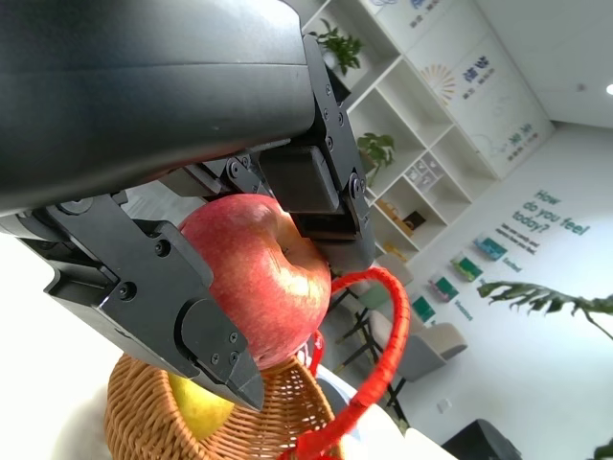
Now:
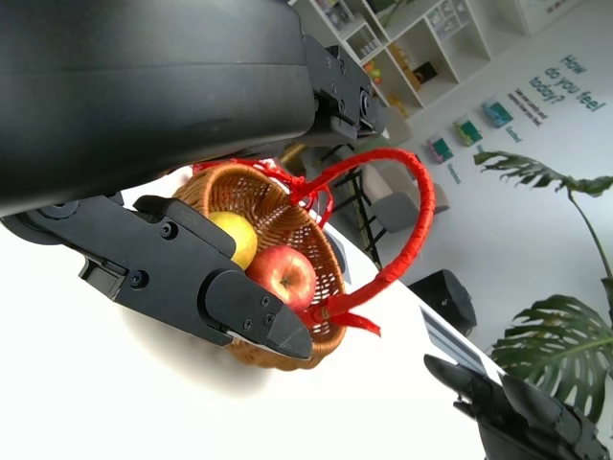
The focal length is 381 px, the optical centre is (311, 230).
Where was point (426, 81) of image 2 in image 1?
[417, 227]
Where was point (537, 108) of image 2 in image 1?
[527, 238]
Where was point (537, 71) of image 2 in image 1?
[516, 206]
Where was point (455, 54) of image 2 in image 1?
[438, 201]
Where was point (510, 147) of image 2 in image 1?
[512, 276]
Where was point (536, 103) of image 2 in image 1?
[525, 233]
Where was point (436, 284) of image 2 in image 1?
[473, 439]
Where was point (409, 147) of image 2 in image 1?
[413, 289]
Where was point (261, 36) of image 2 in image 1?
moved
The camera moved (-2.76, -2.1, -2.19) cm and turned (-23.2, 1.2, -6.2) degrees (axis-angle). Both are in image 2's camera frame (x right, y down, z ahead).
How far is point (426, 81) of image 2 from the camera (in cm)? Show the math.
Match in image 1: (417, 227)
Lens distortion: small
Corrected for the turn = (417, 227) rotated by (23.2, -1.2, 6.2) degrees = (425, 77)
Parallax in y = 77 - 81 = -4 px, too small to triangulate
Estimated depth ≈ 393.5 cm
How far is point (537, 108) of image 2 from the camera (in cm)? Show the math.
Match in image 1: (527, 238)
Lens distortion: small
Corrected for the turn = (527, 238) rotated by (23.2, -1.2, 6.2) degrees = (536, 103)
Parallax in y = 103 - 108 = -5 px, too small to triangulate
Estimated depth ≈ 300.1 cm
